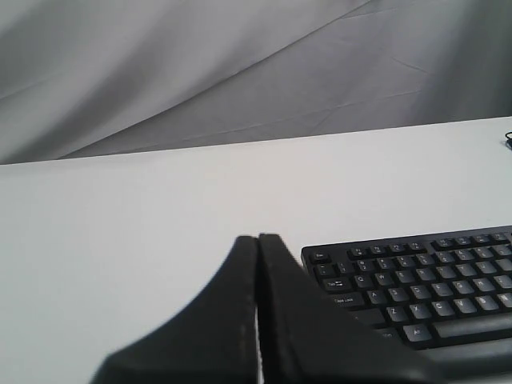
The gripper-frame vertical offset from the gripper line to the keyboard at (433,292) comes out to 14 centimetres down.
The left/right gap between the gripper fingers and the keyboard measures 15 centimetres right.
Along the camera's viewing axis, the keyboard is 34 centimetres out.
